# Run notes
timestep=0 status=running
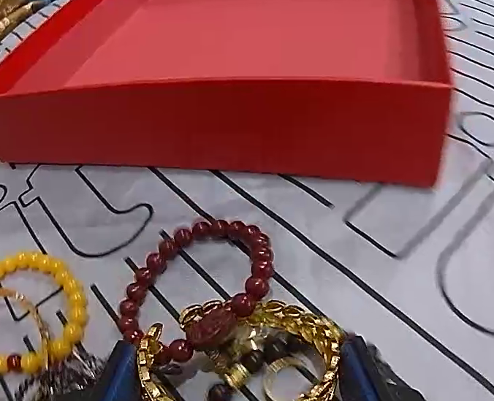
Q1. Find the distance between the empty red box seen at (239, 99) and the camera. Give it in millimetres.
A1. The depth of the empty red box seen at (239, 99) is 169 mm.

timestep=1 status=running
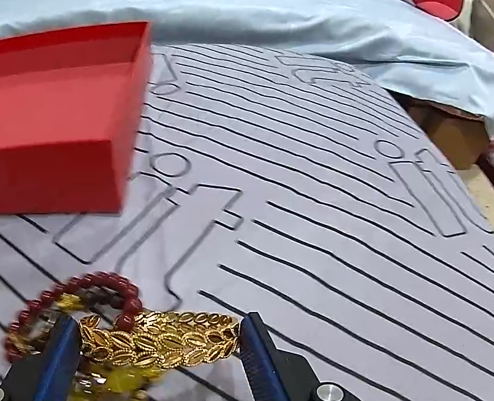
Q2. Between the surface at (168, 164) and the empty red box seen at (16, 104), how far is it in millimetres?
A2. distance from the empty red box seen at (16, 104) to the surface at (168, 164) is roughly 182 mm

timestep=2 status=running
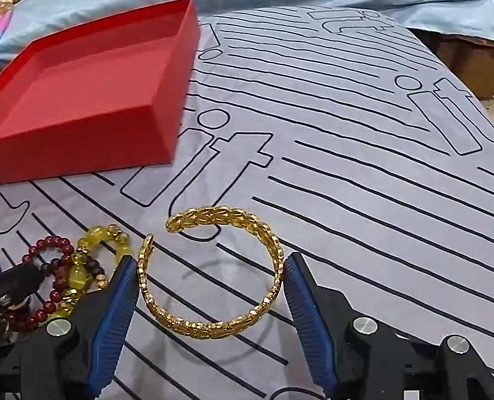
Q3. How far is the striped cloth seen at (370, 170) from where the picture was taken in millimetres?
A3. The distance between the camera and the striped cloth seen at (370, 170) comes out to 203 mm.

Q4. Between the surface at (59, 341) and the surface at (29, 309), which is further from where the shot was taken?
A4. Between the surface at (29, 309) and the surface at (59, 341), the one lying at greater depth is the surface at (29, 309).

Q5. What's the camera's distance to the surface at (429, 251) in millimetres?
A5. The picture puts the surface at (429, 251) at a depth of 163 mm.

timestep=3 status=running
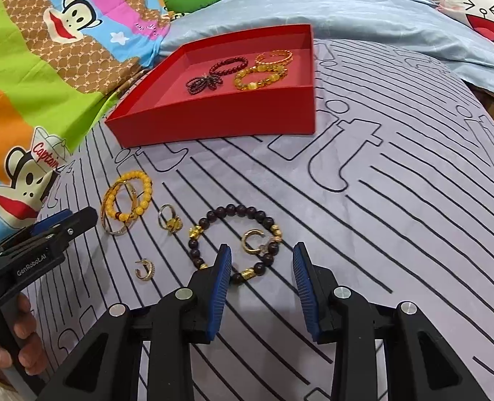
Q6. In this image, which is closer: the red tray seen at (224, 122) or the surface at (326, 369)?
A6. Of the red tray seen at (224, 122) and the surface at (326, 369), the one in front from the camera's view is the surface at (326, 369).

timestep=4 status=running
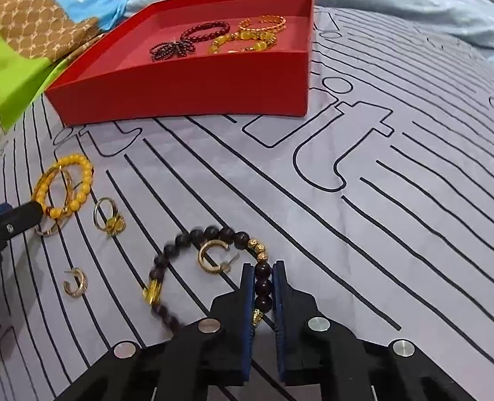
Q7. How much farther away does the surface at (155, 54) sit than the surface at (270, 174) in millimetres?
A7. The depth of the surface at (155, 54) exceeds that of the surface at (270, 174) by 116 mm.

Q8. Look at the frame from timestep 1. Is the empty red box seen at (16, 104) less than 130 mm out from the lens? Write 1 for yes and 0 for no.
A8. 0

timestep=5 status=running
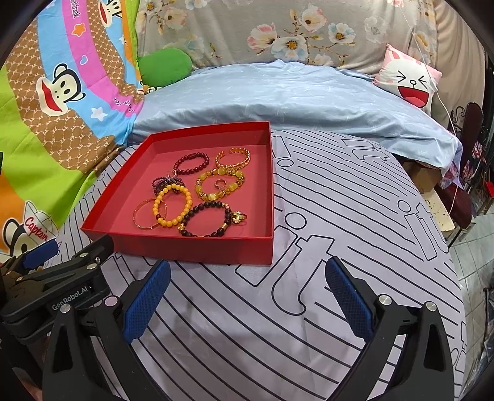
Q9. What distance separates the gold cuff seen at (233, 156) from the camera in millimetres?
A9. The range from the camera to the gold cuff seen at (233, 156) is 325 mm.

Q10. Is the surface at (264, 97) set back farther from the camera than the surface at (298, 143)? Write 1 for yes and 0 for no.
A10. 1

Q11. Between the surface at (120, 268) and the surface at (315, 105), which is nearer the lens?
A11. Of the two, the surface at (315, 105) and the surface at (120, 268), the one nearest the camera is the surface at (120, 268).

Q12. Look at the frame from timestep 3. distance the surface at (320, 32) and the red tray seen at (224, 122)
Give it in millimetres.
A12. A straight line from the surface at (320, 32) to the red tray seen at (224, 122) would be 390 mm long.

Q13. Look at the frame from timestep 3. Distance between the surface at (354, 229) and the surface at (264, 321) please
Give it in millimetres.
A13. Straight-line distance, the surface at (354, 229) to the surface at (264, 321): 84 mm.

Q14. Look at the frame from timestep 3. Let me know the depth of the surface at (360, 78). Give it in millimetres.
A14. The distance between the lens and the surface at (360, 78) is 233 mm.

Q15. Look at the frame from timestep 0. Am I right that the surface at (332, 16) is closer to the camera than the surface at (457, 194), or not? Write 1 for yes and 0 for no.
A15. 0

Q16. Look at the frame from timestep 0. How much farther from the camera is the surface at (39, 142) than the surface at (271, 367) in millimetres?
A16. The additional distance from the camera to the surface at (39, 142), beyond the surface at (271, 367), is 79 mm.

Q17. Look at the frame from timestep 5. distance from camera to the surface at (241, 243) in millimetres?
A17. From where the picture was taken, the surface at (241, 243) is about 157 mm away.

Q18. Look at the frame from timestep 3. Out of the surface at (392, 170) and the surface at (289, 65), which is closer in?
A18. The surface at (392, 170) and the surface at (289, 65) differ in depth, and the closer of them is the surface at (392, 170).

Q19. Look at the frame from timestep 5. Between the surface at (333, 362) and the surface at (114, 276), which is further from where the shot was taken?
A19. Of the surface at (114, 276) and the surface at (333, 362), the one farther from the camera is the surface at (114, 276).

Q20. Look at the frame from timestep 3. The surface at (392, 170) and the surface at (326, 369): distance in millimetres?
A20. The estimated distance from the surface at (326, 369) to the surface at (392, 170) is 152 mm.

